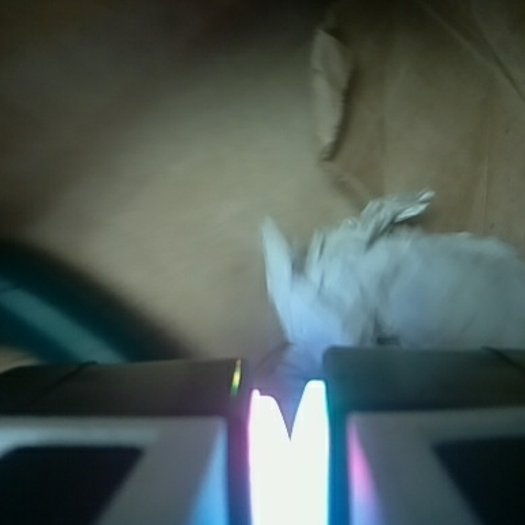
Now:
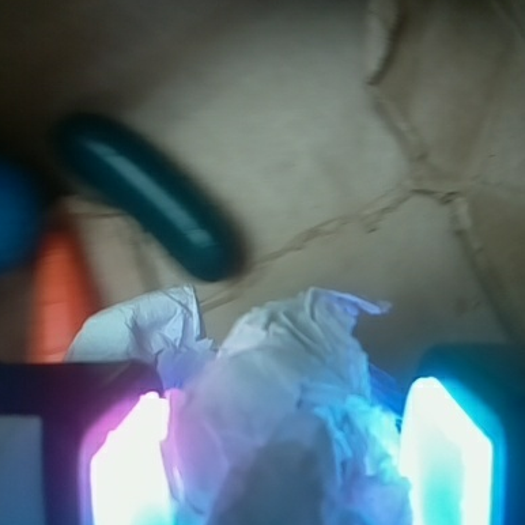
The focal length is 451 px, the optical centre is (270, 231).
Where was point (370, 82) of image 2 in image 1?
[326, 157]
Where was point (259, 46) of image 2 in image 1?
[186, 127]
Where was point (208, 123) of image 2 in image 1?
[133, 227]
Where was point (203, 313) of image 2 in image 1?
hidden
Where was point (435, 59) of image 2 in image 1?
[404, 117]
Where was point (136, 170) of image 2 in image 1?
[37, 304]
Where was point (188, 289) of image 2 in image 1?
hidden
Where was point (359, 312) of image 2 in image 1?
hidden
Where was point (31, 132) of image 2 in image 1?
out of view
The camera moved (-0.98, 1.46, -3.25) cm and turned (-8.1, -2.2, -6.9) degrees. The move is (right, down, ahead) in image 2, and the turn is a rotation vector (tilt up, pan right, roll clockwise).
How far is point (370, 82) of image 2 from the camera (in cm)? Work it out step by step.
Match in image 1: (326, 157)
Lens distortion: small
Without the rotation = (326, 157) rotated by (8.1, 2.2, 6.9) degrees = (359, 98)
Disparity in y = 98 - 82 = 16 px
Pixels from centre = 98 - 231 = -133 px
Depth = (focal length * move down - pixels from centre * move ahead) / disparity = (451 * 1.46 - (-133) * (-3.25)) / 16 = (658.46 - 432.25) / 16 = 226.21 / 16 = 14.1 cm
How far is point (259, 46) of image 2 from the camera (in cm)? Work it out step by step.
Match in image 1: (186, 127)
Lens distortion: small
Without the rotation = (186, 127) rotated by (8.1, 2.2, 6.9) degrees = (218, 49)
Disparity in x = 218 - 259 = -41 px
Pixels from centre = 218 - 270 = -52 px
Depth = (focal length * move right - pixels from centre * move ahead) / disparity = (451 * (-0.98) - (-52) * (-3.25)) / (-41) = (-441.98 - 169) / (-41) = -610.98 / (-41) = 14.9 cm
